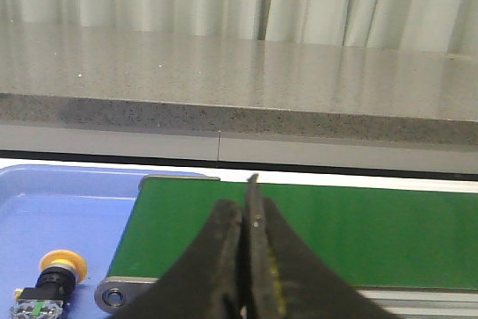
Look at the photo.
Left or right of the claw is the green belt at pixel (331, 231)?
right

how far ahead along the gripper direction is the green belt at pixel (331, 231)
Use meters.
0.22 meters

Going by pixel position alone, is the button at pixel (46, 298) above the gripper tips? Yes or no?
no

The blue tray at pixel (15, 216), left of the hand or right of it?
left

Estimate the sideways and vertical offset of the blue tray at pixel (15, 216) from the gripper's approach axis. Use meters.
left 0.24 meters; down 0.18 meters

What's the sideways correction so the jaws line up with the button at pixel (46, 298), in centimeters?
left 14 centimeters

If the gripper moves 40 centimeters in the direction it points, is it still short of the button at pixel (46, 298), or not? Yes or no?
no

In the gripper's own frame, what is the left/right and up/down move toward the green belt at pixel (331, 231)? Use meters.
right 0.08 meters; down 0.14 meters

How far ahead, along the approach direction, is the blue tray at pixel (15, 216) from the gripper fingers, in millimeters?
310 millimeters

